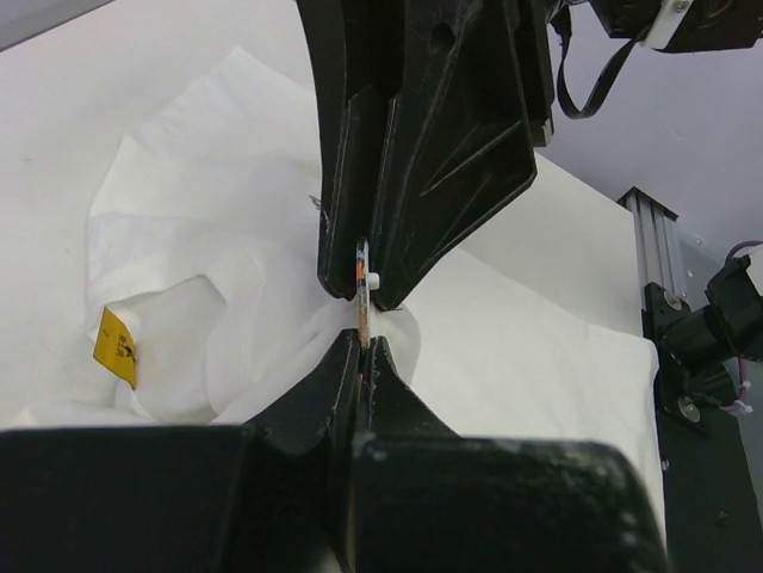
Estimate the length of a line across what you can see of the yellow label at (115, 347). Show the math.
Actual span: about 2.5 cm
Opposite edges: (94, 347), (135, 347)
Apparent span = 135 - 94 = 41 px
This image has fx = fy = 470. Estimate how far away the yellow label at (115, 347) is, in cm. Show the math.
Depth = focal length * actual span / apparent span = 470 * 2.5 / 41 = 28.7 cm
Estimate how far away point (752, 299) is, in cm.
47.1
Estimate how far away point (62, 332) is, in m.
0.298
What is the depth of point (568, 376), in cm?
46.2
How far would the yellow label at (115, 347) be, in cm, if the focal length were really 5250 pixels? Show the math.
Depth = focal length * actual span / apparent span = 5250 * 2.5 / 41 = 320.1 cm
